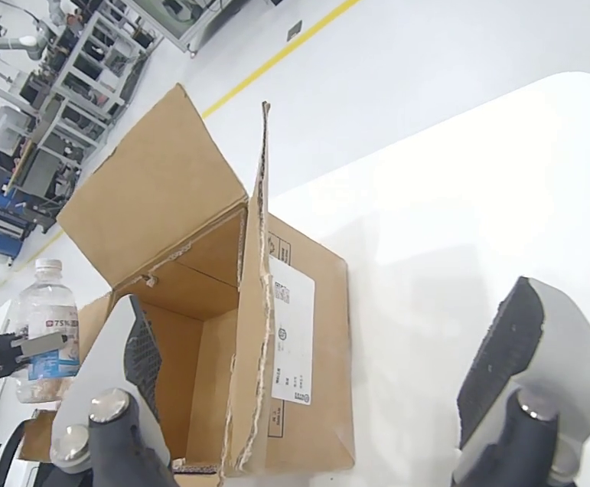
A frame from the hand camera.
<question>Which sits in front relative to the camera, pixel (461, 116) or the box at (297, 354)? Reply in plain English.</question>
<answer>Out of pixel (461, 116) and the box at (297, 354), closest to the camera is the box at (297, 354).</answer>
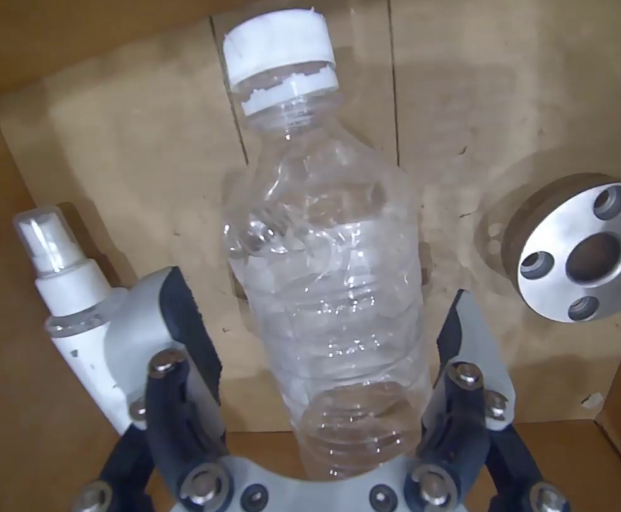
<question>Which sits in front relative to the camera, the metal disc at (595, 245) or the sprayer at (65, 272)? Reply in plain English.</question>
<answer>Out of the metal disc at (595, 245) and the sprayer at (65, 272), closest to the camera is the metal disc.</answer>
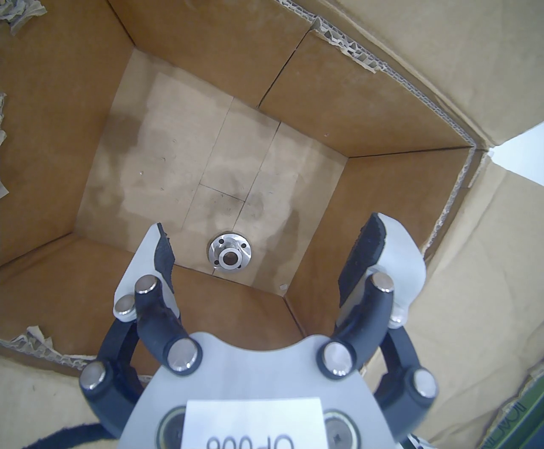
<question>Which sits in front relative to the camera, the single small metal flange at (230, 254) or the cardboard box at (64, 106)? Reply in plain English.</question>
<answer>Out of the single small metal flange at (230, 254) and the cardboard box at (64, 106), closest to the camera is the cardboard box.</answer>
